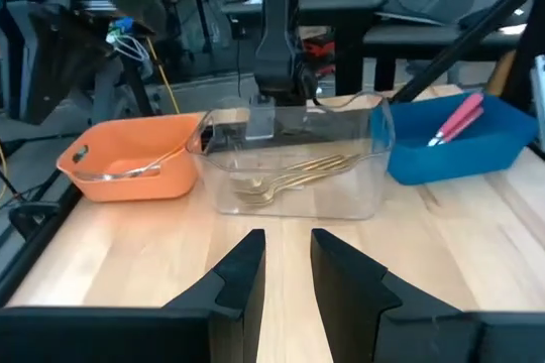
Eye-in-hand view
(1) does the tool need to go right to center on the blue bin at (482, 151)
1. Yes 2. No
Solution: 1
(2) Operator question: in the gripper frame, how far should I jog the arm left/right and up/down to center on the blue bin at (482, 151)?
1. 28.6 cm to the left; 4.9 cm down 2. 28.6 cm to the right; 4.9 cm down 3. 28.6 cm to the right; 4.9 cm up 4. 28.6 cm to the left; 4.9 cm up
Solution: 2
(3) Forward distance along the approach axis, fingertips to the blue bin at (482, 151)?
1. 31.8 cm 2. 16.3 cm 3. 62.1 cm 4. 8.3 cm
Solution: 1
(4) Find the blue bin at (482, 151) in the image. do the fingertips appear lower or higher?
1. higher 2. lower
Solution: 2
